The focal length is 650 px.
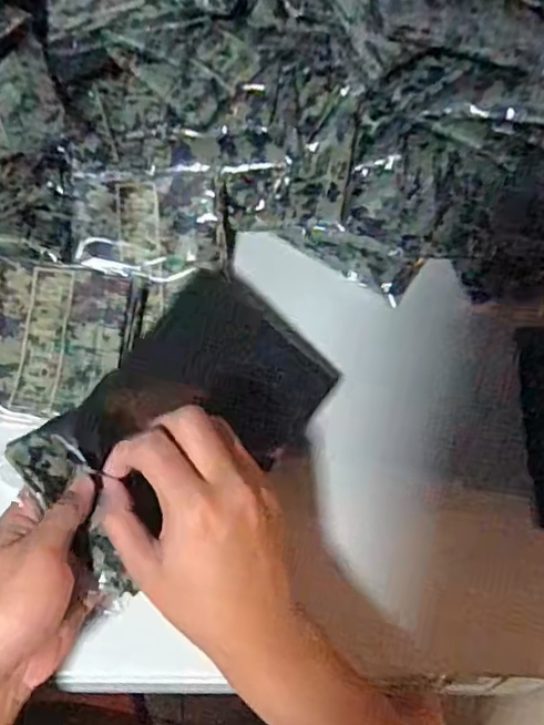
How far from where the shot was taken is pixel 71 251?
0.540m

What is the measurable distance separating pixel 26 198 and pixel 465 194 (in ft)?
1.129

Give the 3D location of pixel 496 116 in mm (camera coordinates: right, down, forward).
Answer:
(157, -171, 556)

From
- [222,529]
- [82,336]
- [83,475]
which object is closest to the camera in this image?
[222,529]

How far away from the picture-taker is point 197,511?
0.315 m

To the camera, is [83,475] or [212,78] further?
[212,78]

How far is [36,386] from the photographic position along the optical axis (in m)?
0.491

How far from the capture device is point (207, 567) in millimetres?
323

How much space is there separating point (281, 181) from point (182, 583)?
0.345 metres

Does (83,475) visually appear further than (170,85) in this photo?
No

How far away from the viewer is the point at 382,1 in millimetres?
529

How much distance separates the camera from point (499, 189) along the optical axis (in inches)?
21.93

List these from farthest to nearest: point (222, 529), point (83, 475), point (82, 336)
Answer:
1. point (82, 336)
2. point (83, 475)
3. point (222, 529)

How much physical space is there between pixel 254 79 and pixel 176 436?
0.316m

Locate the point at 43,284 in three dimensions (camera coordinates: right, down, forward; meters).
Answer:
(-0.188, -0.060, 0.522)

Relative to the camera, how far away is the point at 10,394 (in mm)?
484

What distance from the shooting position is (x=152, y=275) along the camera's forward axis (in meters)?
0.543

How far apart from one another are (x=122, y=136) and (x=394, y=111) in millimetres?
212

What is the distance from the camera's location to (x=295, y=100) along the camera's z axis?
550 millimetres

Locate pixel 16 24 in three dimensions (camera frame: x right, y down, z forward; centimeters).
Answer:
(-19.4, -24.2, 50.9)

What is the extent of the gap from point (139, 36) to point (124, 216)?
5.33 inches

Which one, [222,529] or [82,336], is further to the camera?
[82,336]
